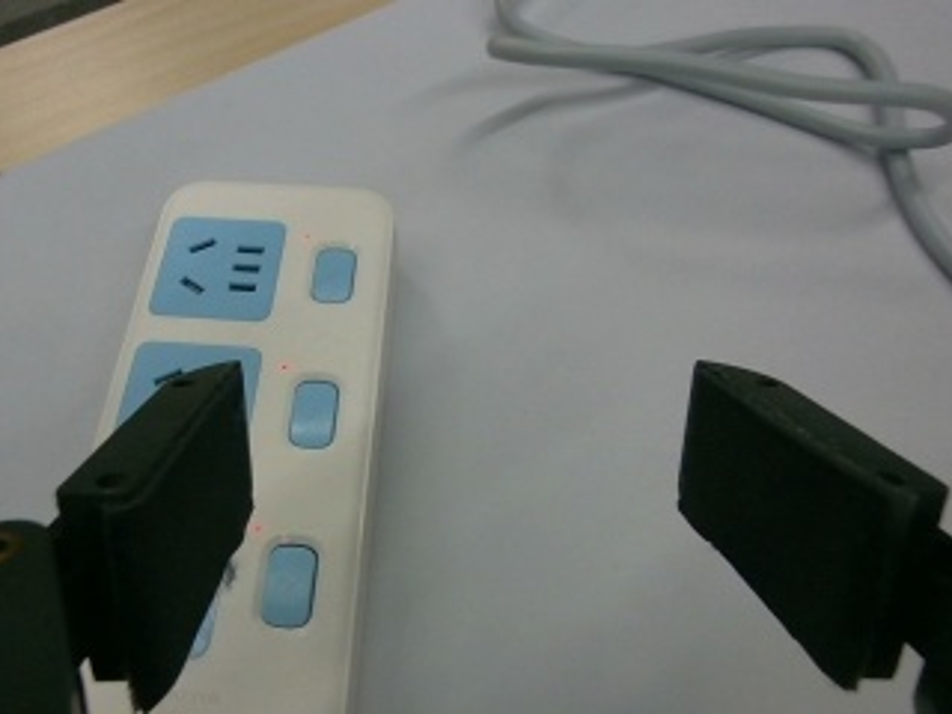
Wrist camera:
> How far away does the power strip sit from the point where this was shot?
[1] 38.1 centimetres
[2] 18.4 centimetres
[2]
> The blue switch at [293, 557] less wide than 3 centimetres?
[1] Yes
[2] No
[1]
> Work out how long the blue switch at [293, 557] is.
1.8 centimetres
